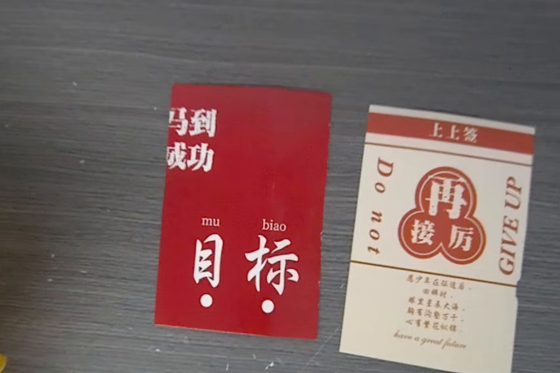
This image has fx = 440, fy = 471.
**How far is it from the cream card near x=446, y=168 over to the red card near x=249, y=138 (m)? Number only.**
0.118

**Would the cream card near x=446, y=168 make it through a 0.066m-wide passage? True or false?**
False

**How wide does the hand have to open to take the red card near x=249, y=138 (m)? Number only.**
0.096

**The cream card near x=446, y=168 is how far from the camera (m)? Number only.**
0.261

